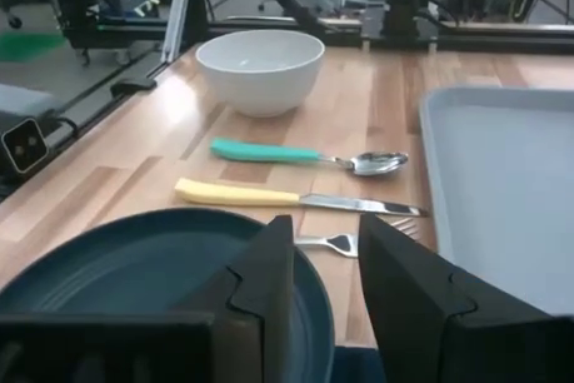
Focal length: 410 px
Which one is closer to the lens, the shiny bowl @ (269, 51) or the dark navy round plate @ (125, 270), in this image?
dark navy round plate
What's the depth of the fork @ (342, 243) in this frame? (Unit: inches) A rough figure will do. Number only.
12
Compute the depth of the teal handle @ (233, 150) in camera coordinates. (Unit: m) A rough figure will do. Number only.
0.41
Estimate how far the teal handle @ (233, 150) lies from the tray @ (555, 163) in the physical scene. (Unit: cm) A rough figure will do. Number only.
32
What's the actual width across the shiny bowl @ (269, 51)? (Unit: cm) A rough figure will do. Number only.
13
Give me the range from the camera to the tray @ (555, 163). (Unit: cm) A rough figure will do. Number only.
39
